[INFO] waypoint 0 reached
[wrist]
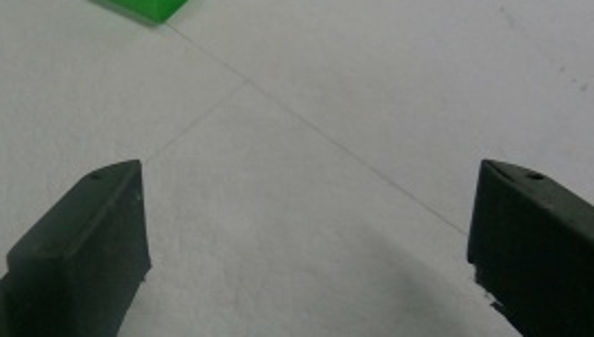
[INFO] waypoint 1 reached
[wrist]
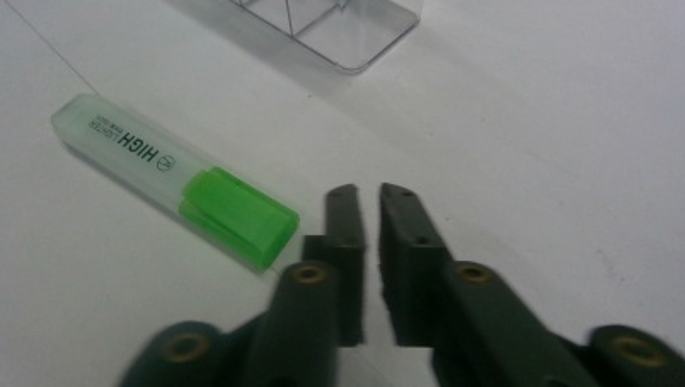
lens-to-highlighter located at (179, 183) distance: 140 millimetres
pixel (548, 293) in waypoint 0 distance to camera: 80 millimetres
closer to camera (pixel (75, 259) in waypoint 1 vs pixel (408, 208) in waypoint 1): pixel (408, 208) in waypoint 1
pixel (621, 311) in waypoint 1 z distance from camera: 132 millimetres
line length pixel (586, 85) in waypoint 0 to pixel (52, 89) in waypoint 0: 177 millimetres
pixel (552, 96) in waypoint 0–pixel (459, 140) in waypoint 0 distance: 38 millimetres
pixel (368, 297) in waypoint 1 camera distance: 124 millimetres
